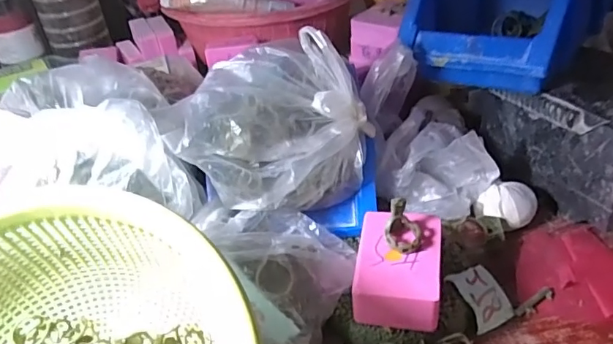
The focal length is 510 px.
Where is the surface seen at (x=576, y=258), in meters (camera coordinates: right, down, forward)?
(0.188, 0.061, 0.354)

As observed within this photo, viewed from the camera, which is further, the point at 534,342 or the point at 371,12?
the point at 371,12

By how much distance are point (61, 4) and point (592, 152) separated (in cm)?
64.1

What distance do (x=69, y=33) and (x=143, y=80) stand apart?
371 mm

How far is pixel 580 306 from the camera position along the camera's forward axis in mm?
325

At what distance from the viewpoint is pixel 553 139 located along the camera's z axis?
38.1 cm

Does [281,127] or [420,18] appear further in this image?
[420,18]

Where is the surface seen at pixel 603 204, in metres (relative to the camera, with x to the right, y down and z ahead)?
(0.206, 0.023, 0.352)

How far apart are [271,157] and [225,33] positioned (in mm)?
298

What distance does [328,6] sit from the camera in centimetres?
55.5

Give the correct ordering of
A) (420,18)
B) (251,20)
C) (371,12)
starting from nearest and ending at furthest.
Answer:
(420,18) < (371,12) < (251,20)

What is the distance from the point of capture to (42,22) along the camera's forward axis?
67.2cm

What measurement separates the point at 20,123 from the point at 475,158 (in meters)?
0.311

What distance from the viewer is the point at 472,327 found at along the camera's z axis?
1.031 feet

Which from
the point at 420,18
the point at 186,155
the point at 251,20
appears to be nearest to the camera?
the point at 186,155

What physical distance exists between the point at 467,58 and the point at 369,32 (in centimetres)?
12.8

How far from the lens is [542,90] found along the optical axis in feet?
1.270

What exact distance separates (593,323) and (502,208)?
0.315 ft

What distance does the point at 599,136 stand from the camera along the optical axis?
1.119ft

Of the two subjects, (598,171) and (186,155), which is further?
(598,171)

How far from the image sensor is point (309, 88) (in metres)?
0.346

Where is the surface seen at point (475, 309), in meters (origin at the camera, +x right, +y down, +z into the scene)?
(0.106, 0.086, 0.316)

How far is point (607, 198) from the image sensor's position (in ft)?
1.144
